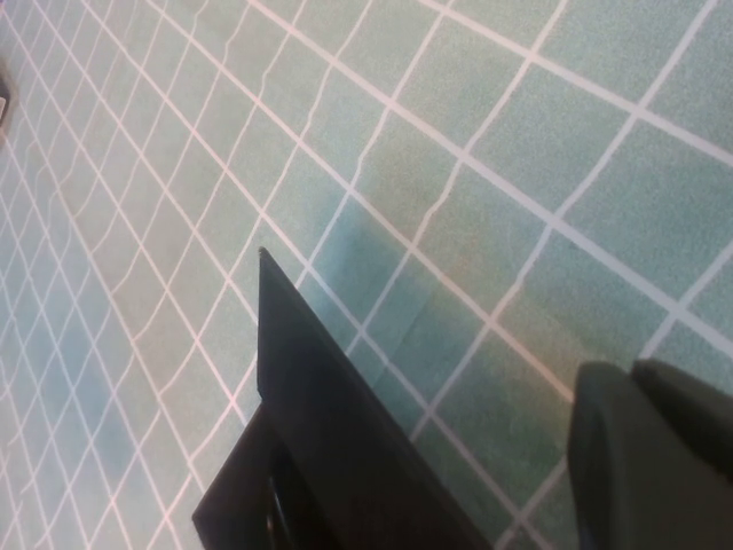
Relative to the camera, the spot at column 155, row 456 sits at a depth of 38.8 centimeters.
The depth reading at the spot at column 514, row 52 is 25.8 centimeters.
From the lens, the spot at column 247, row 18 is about 39.6 centimeters away.
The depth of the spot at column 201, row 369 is 37.2 centimeters.
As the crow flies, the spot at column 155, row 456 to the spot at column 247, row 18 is 25.1 centimeters.
